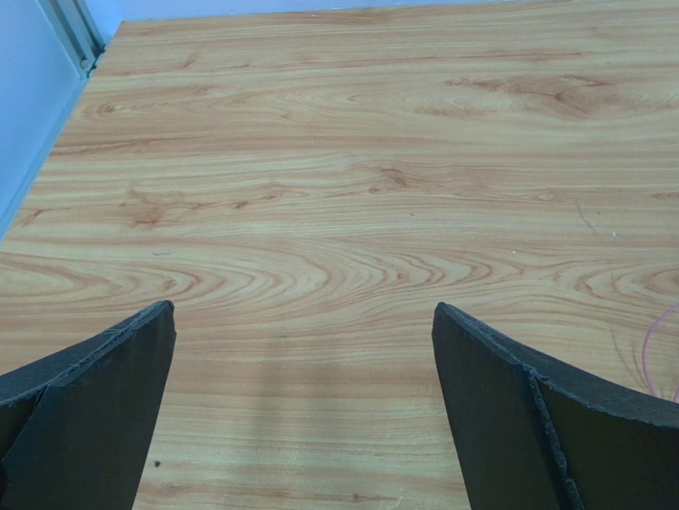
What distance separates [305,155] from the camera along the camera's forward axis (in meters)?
0.358

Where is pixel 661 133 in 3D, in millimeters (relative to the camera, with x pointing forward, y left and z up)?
(356, -237, 90)

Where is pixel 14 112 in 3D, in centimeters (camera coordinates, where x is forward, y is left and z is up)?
(38.6, 29.0, 12.7)

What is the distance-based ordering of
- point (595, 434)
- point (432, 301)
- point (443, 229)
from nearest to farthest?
1. point (595, 434)
2. point (432, 301)
3. point (443, 229)

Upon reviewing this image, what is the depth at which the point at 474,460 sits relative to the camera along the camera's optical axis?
0.114 meters

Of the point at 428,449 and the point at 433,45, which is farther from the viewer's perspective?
the point at 433,45

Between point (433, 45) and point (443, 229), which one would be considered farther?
point (433, 45)

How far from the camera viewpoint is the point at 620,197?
0.323 metres

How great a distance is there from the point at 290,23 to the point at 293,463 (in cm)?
41.9

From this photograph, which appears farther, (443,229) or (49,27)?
(49,27)

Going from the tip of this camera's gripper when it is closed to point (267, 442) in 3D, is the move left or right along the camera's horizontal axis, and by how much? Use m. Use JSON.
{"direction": "left", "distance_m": 0.026}

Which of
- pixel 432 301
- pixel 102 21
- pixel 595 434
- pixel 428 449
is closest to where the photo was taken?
pixel 595 434

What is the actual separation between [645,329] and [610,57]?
0.862 feet

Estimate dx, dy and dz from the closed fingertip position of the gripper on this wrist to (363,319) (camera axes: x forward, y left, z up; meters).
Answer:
(0.129, -0.026, -0.018)

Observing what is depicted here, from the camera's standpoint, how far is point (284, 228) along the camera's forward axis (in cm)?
31.8

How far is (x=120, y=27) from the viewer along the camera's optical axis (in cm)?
48.4

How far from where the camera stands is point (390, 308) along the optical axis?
0.920 ft

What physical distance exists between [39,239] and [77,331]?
92mm

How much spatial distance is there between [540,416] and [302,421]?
179 mm

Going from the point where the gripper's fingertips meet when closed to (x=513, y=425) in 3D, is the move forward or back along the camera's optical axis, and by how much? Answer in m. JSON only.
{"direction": "back", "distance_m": 0.055}

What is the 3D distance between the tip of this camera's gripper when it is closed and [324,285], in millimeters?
143

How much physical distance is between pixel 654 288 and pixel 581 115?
0.509ft

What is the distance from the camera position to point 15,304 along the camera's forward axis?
28.9 cm

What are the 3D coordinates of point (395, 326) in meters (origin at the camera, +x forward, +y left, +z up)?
(0.274, -0.032, -0.042)

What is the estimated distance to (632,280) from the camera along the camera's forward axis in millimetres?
286

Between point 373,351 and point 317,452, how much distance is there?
0.064m

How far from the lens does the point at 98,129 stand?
15.25 inches
